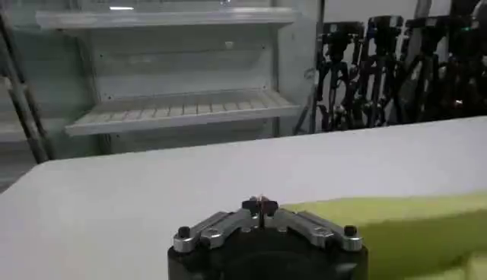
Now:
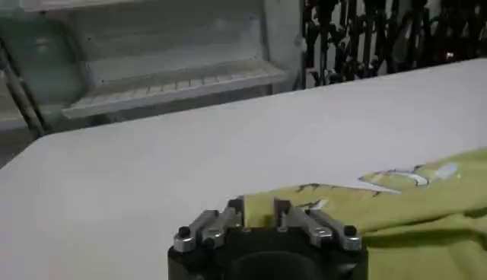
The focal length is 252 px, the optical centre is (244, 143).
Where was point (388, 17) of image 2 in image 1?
[397, 59]
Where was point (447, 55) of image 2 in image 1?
[456, 102]
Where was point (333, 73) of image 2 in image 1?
[341, 109]
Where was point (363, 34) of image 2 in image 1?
[373, 74]
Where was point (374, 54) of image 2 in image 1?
[382, 93]
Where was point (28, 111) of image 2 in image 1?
[30, 126]
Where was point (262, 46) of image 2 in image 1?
[272, 76]
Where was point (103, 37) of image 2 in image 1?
[115, 55]
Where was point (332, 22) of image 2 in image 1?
[343, 60]
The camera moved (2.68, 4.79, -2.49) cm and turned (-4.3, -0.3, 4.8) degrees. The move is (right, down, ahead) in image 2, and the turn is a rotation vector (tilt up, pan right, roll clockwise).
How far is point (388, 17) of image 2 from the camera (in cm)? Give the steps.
Same point in image 1: (397, 59)
Lens distortion: small
Without the rotation = (397, 59) rotated by (4.3, 0.3, -4.8) degrees = (395, 24)
Disparity in x = 395 - 388 = 7 px, too small to triangulate
Depth by eye ≈ 139.8 cm
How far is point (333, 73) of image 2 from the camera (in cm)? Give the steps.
Same point in image 1: (341, 109)
Lens distortion: small
Without the rotation = (341, 109) rotated by (4.3, 0.3, -4.8) degrees = (340, 81)
Disparity in y = 81 - 73 = 8 px, too small to triangulate
Depth by eye ≈ 115.7 cm
